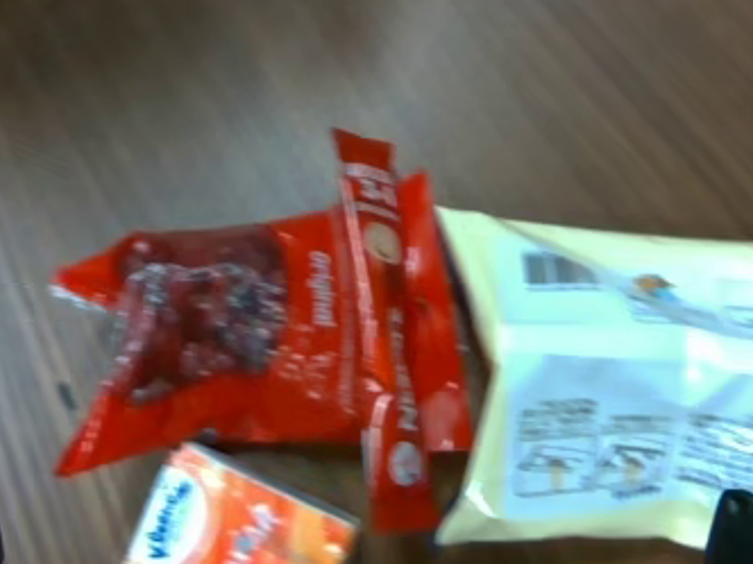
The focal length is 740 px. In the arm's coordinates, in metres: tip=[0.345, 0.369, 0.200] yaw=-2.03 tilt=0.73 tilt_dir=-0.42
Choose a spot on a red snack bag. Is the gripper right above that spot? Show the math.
Red snack bag: pixel (398, 479)
Where the gripper would land: (370, 501)
Offset right in the image ≈ 0.009 m
Offset up in the image ≈ 0.008 m
Image right, in the arm's axes = (cos(yaw), sin(yaw)) = (cos(-2.03), sin(-2.03)) = (-0.443, -0.896)
Image up, in the arm's axes = (-sin(yaw), cos(yaw)) = (0.896, -0.443)
Move = offset right × image right + offset up × image up = 0.009 × (-0.443, -0.896) + 0.008 × (0.896, -0.443) = (0.003, -0.012) m
Goal = tip + move = (0.345, 0.369) + (0.003, -0.012) = (0.348, 0.357) m
Distance to move = √(0.003² + (-0.012)²) = 0.012 m
Lined up (within 0.02 m)? 0.012 < 0.02, so yes
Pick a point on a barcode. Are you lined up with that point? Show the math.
Barcode: pixel (550, 270)
Where the gripper would land: (370, 501)
Offset right in the image ≈ 0.066 m
Offset up in the image ≈ 0.082 m
Image right, in the arm's axes = (cos(yaw), sin(yaw)) = (cos(-2.03), sin(-2.03)) = (-0.443, -0.896)
Image up, in the arm's axes = (-sin(yaw), cos(yaw)) = (0.896, -0.443)
Move = offset right × image right + offset up × image up = 0.066 × (-0.443, -0.896) + 0.082 × (0.896, -0.443) = (0.044, -0.095) m
Goal = tip + move = (0.345, 0.369) + (0.044, -0.095) = (0.389, 0.274) m
Distance to move = √(0.044² + (-0.095)²) = 0.105 m
Lined up (within 0.02 m)? 0.105 ≥ 0.02, so no
